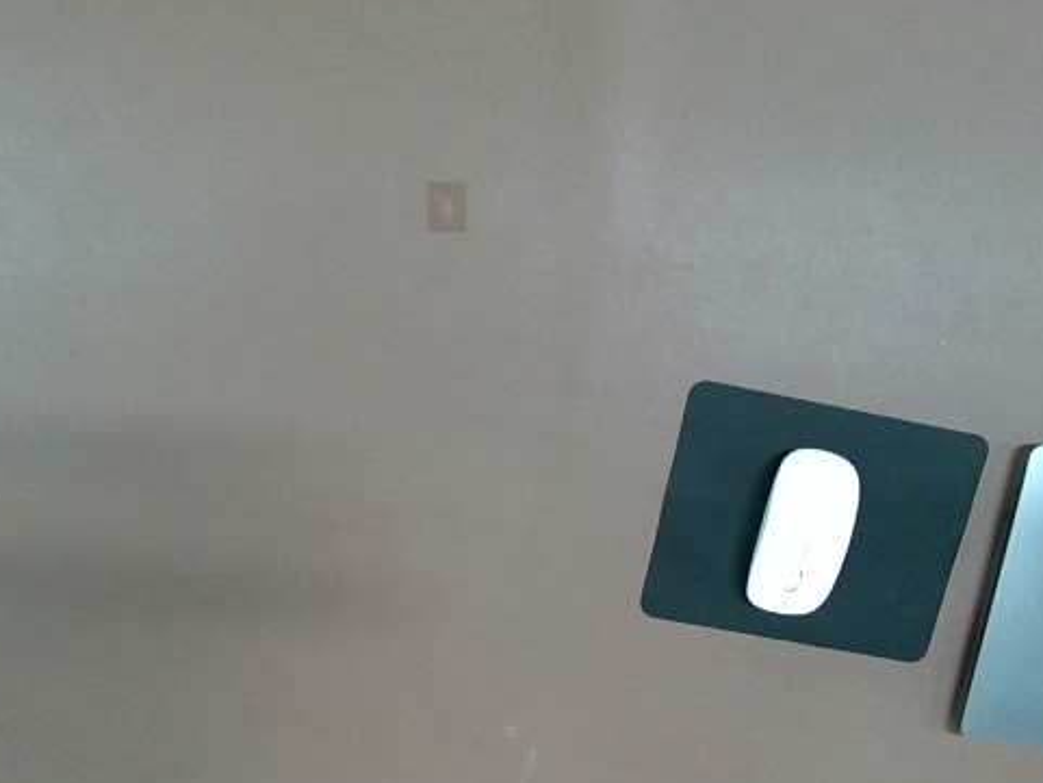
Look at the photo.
> Longest side of the mouse seen at [816, 495] — how long? (in meters)
I'd say 0.110 m.
> How much jaw opening does the mouse seen at [816, 495] require? (in meters)
I'd estimate 0.060 m.
> What is the depth value of the mouse seen at [816, 495]? (in meters)
Depth: 0.542 m.
